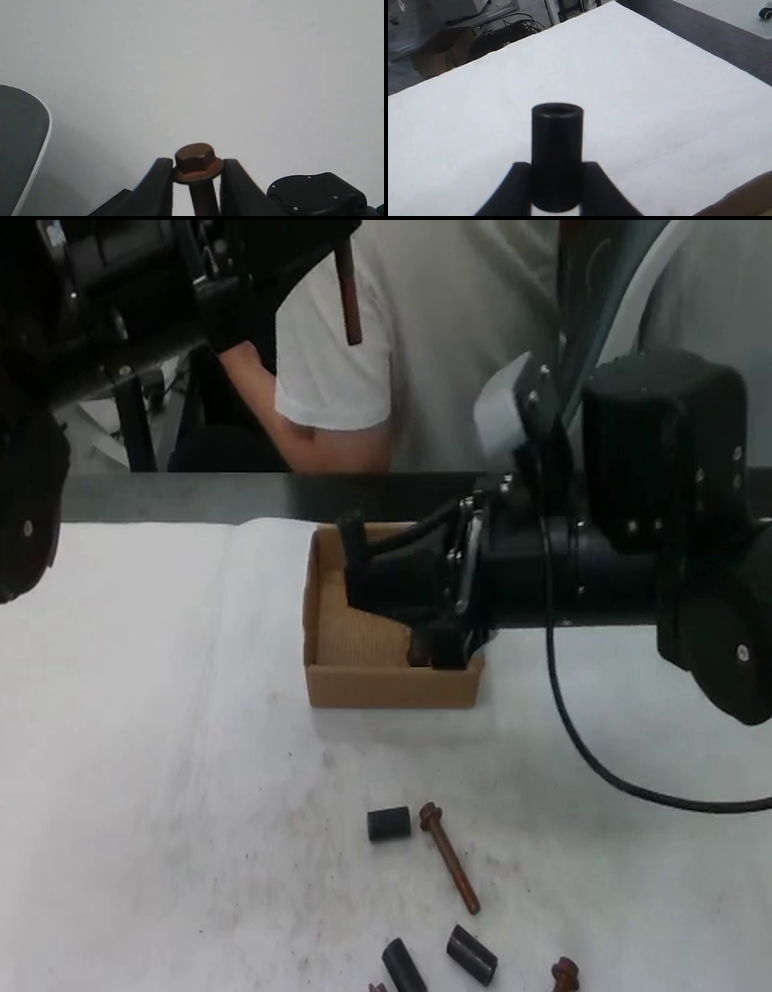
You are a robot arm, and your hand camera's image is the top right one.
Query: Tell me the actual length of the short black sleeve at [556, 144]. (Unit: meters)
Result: 0.04
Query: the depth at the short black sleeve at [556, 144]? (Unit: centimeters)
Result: 10
